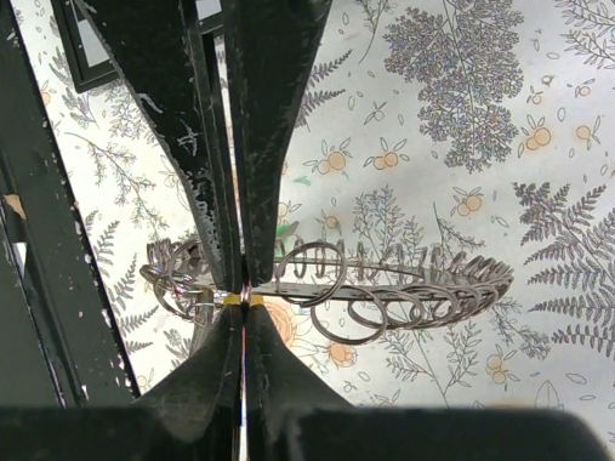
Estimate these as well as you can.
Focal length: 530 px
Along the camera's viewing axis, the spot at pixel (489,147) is 363 mm out.
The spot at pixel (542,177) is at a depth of 359 mm.
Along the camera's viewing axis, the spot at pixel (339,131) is 374 mm out.
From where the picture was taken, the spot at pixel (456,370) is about 358 mm away.
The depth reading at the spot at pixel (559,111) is 360 mm.
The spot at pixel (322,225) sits 372 mm from the camera.
